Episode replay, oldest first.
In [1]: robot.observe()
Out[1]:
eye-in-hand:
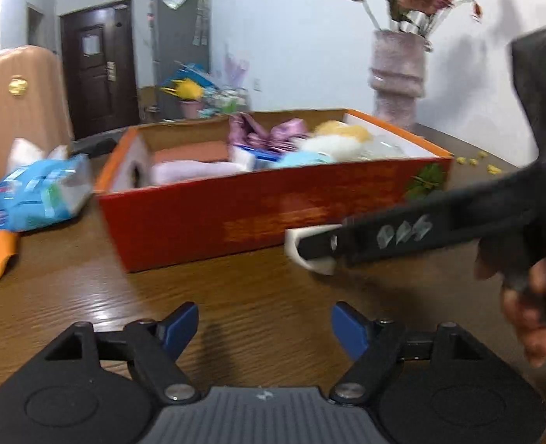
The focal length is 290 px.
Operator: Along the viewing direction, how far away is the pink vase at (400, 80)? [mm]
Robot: 523 millimeters
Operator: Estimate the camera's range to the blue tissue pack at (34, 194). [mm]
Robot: 241 millimeters
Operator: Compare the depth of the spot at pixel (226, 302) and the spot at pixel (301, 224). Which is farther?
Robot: the spot at pixel (301, 224)
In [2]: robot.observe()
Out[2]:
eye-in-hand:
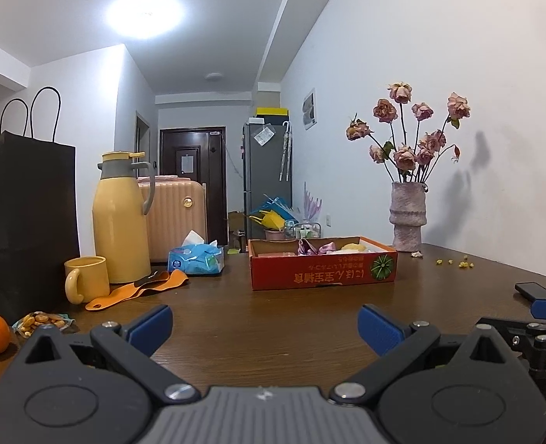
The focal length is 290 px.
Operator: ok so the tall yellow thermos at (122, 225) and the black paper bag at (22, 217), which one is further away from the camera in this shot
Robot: the tall yellow thermos
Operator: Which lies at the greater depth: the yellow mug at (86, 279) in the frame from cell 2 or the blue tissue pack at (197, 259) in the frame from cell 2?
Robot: the blue tissue pack
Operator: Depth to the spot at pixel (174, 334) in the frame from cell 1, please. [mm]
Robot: 102 millimeters
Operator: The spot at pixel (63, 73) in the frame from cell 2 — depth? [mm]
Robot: 2363 millimeters
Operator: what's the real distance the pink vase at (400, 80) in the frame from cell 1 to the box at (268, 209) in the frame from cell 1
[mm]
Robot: 505 millimeters
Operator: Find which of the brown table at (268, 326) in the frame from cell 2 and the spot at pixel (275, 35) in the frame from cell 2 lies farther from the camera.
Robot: the spot at pixel (275, 35) in the frame from cell 2
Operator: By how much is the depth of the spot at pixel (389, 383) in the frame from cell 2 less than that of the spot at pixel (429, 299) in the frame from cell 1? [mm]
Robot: 124 millimeters
